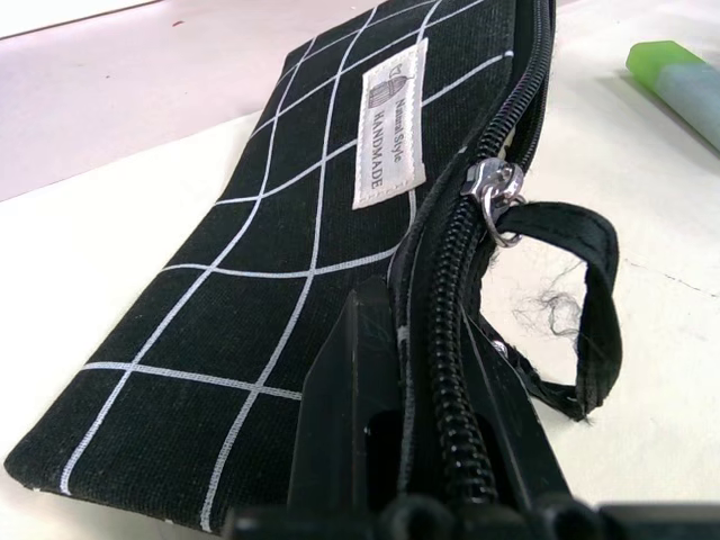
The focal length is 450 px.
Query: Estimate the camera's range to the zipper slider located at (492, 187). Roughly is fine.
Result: 3 in
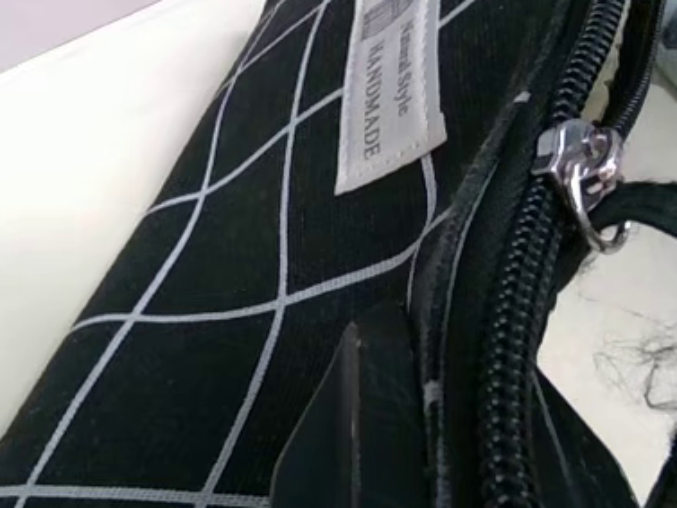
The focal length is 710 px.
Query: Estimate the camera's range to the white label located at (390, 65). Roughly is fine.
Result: 6 in
